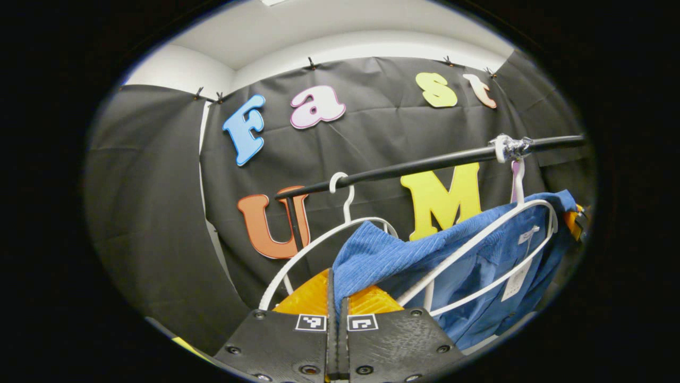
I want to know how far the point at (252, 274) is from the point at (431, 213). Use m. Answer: 0.74 metres
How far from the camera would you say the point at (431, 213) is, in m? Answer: 0.51 metres
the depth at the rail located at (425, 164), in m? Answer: 0.17 metres
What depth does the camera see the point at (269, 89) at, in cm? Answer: 61 centimetres
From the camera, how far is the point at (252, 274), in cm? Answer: 57 centimetres
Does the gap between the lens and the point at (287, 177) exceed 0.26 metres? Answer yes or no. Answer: yes
